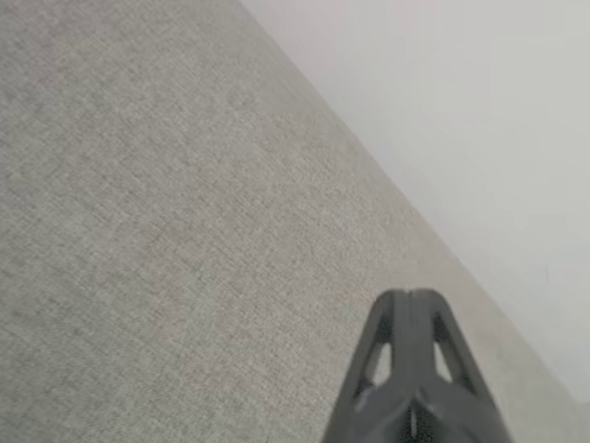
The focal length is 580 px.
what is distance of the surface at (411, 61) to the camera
59.9 cm.
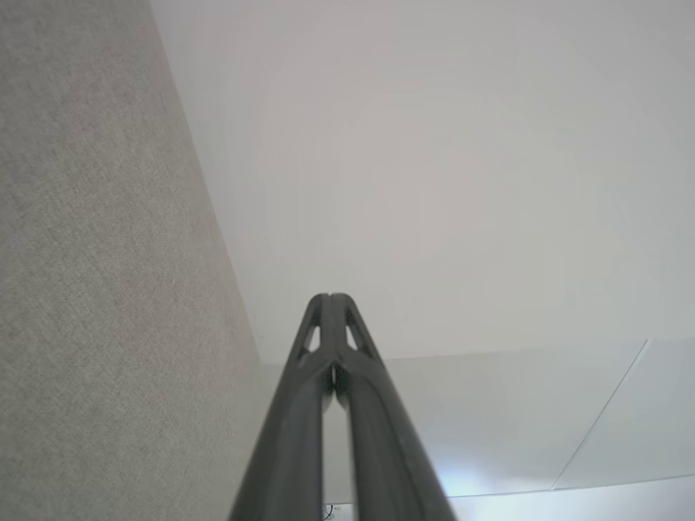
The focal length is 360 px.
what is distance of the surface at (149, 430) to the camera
24.2 cm.
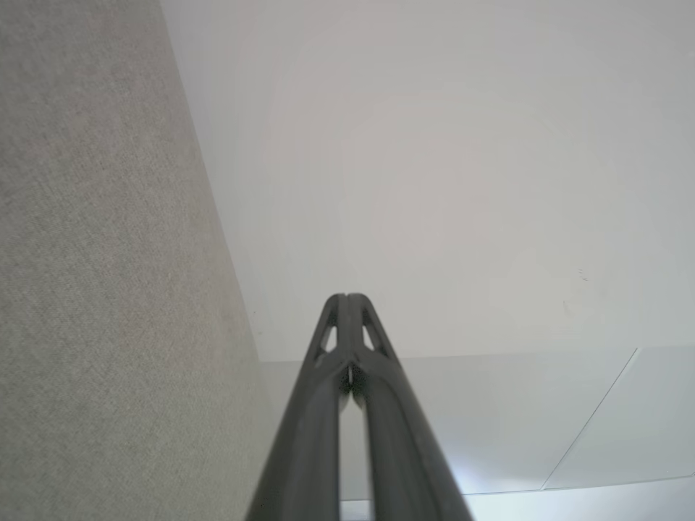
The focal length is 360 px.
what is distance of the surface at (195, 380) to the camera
32.4 cm.
